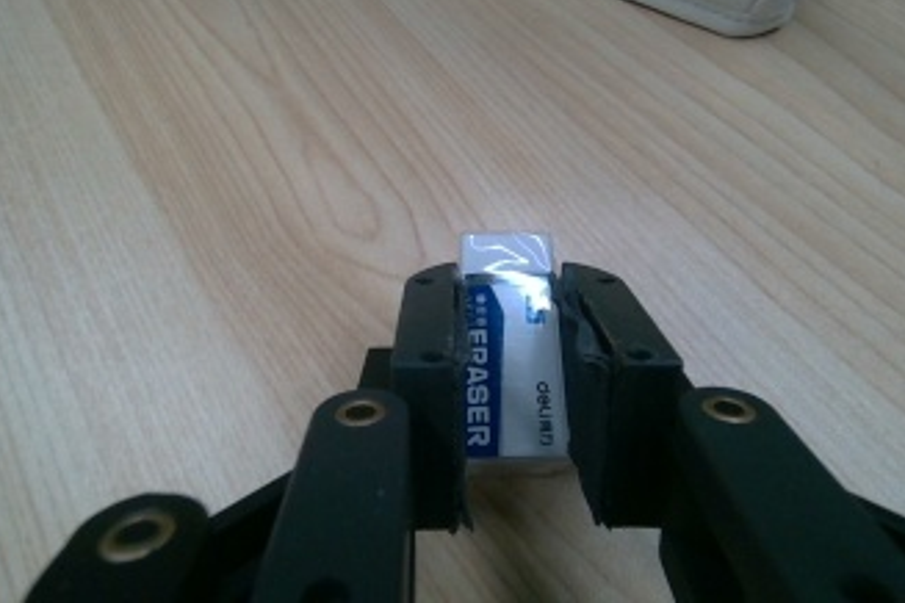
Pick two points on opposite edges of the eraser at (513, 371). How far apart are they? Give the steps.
Real span: about 3.4 cm
Opposite edges: (510, 232), (516, 459)
Span in pixels = sqrt((516 - 510)^2 + (459 - 232)^2) = 227 px
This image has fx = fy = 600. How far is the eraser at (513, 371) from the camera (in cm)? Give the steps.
Distance = focal length * real span / span in pixels = 600 * 3.4 / 227 = 9.0 cm
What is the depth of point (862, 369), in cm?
11.4
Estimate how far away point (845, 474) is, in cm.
10.4
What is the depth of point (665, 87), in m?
0.150
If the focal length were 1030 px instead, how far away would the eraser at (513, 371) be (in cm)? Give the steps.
Distance = focal length * real span / span in pixels = 1030 * 3.4 / 227 = 15.4 cm
